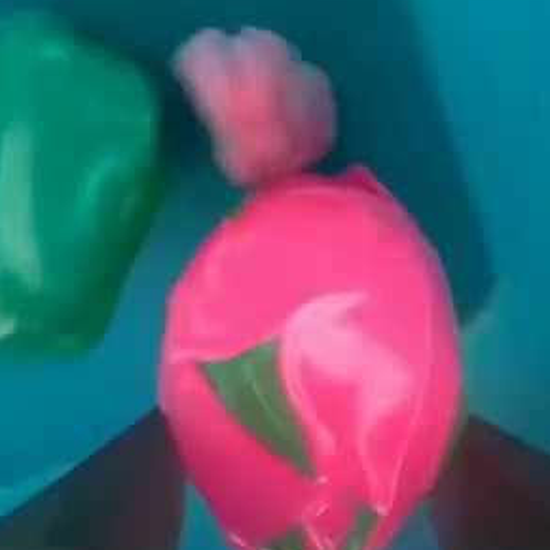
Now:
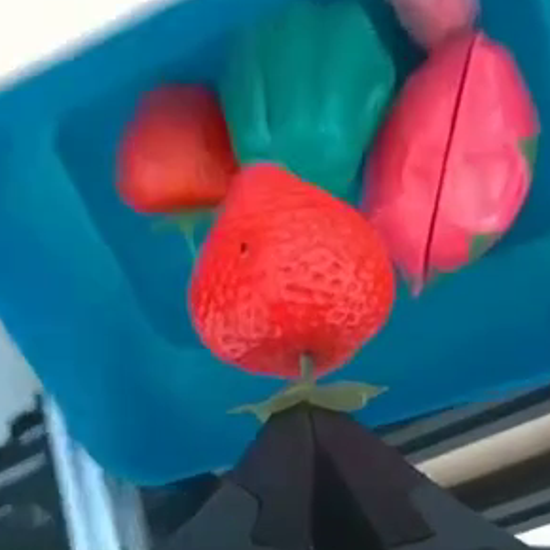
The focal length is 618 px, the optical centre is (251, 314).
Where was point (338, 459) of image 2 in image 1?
on the gripper
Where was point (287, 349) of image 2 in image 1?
moved
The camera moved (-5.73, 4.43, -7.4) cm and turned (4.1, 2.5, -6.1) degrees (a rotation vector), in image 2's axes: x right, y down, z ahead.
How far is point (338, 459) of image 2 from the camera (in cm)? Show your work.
Same point in image 1: it moves with the camera, so can't triangulate
Depth ≈ 8.0 cm
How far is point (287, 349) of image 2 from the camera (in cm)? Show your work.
Same point in image 1: it moved, so can't triangulate
Depth ≈ 11.0 cm
